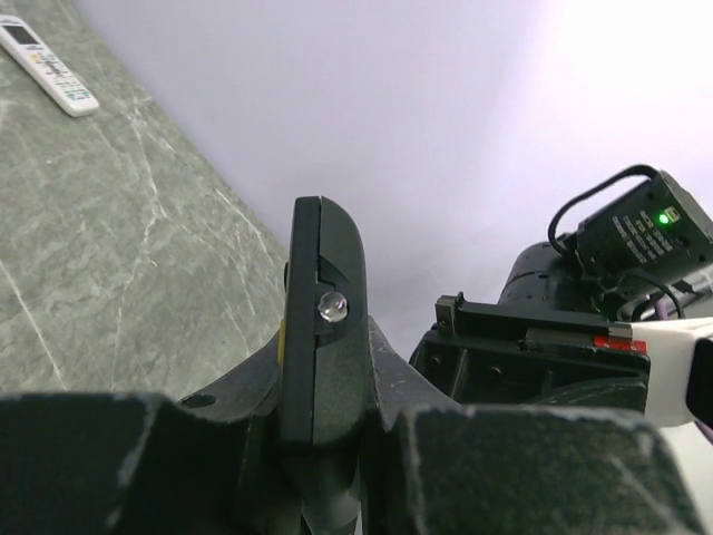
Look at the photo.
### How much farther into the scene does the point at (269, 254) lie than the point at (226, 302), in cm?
14.6 centimeters

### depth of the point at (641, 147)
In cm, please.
67.2 centimeters

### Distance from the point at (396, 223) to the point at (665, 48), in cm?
46.5 centimeters

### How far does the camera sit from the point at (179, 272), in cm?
54.9 centimeters

